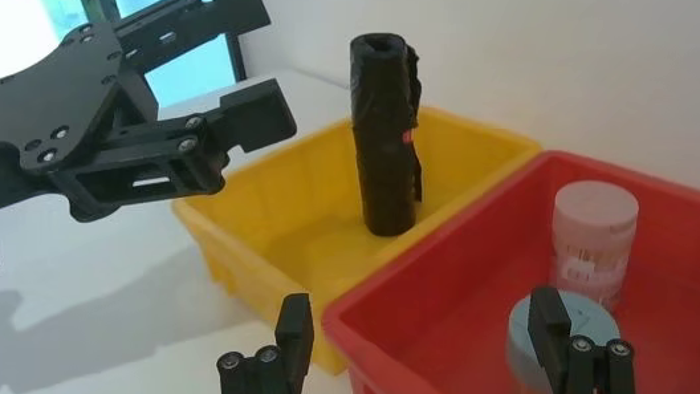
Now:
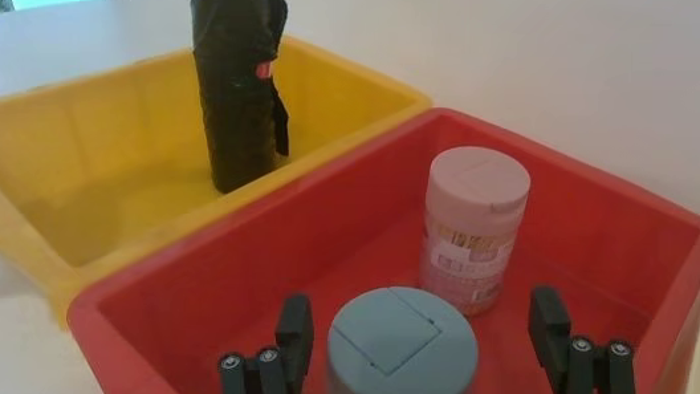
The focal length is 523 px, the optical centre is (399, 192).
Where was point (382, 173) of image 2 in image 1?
[510, 208]
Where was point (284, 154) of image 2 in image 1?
[419, 199]
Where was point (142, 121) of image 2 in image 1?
[307, 184]
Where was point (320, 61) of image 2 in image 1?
[440, 121]
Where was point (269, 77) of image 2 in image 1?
[411, 141]
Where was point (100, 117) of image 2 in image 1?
[279, 184]
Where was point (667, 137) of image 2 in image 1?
out of view
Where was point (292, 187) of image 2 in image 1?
[448, 225]
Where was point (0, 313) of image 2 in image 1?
[239, 336]
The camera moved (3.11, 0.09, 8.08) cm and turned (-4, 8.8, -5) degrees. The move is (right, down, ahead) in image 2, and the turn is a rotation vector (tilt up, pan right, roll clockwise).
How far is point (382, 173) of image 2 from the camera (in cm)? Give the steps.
In image 1: (510, 208)
Lens distortion: small
Corrected for the turn = (510, 208) rotated by (4, -8.8, 5) degrees = (428, 177)
Parallax in x = 428 − 382 = 46 px
Pixels from centre = 428 − 399 = 29 px
Depth = (focal length × move right − pixels from centre × move ahead) ÷ parallax = (523 × 3.11 − 29 × 8.08) ÷ 46 = (1626.53 − 234.32) ÷ 46 = 1392.21 ÷ 46 = 30.3 cm
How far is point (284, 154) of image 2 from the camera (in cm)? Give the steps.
In image 1: (419, 199)
Lens distortion: small
Corrected for the turn = (419, 199) rotated by (4, -8.8, 5) degrees = (339, 161)
Parallax in x = 339 − 284 = 55 px
Pixels from centre = 339 − 399 = -60 px
Depth = (focal length × move right − pixels from centre × move ahead) ÷ parallax = (523 × 3.11 − (-60) × 8.08) ÷ 55 = (1626.53 − (-484.8)) ÷ 55 = 2111.33 ÷ 55 = 38.4 cm
